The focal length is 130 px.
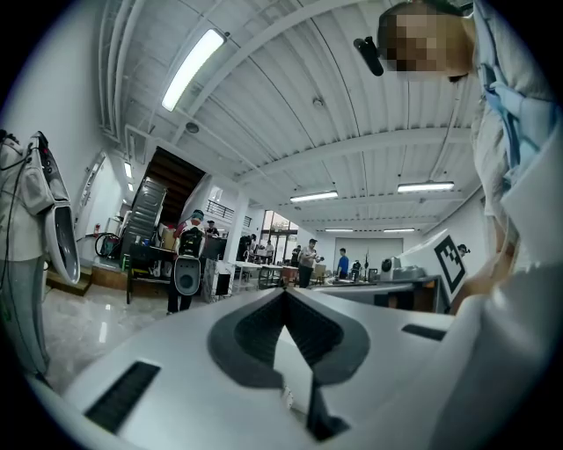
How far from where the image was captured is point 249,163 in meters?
2.396

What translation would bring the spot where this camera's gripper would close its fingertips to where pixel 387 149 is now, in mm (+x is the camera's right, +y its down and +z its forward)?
(1682, -1242, 1505)

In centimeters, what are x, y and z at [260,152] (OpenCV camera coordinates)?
(-39.1, -134.9, 229.7)

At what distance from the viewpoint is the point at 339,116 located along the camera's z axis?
53.75 inches

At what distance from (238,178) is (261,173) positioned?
0.811 m

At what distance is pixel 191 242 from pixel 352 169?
294.8 cm

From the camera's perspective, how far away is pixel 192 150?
7.462 feet

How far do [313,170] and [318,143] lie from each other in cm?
72.1

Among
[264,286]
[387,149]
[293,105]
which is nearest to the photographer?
[293,105]

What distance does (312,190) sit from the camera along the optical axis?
3.311 m

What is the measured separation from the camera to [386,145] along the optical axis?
1351mm

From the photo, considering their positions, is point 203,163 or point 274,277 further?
point 274,277

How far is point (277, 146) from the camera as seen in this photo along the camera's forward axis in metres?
2.100

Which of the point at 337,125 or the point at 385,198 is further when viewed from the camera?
the point at 385,198

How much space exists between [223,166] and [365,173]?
3109 mm

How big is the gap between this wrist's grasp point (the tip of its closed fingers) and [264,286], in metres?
4.195

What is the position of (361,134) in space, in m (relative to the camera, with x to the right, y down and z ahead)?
(1.149, -1.306, 1.528)

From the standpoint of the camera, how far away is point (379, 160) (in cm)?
187.6

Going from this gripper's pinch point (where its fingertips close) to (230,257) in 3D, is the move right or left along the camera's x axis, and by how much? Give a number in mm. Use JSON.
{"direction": "left", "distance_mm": 1233}

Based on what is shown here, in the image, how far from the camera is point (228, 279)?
242.3cm

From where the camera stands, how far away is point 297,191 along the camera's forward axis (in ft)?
11.490

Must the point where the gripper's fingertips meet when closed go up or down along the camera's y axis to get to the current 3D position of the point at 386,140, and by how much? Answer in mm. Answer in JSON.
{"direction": "up", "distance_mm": 1179}

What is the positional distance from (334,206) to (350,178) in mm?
1071

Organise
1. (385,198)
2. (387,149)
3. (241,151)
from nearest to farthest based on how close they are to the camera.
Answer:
(387,149), (241,151), (385,198)

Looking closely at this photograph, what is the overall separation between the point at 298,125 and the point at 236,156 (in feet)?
4.664

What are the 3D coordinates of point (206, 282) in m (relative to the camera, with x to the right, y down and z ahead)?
(-1.484, 1.159, 2.280)

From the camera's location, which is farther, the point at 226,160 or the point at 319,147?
the point at 226,160
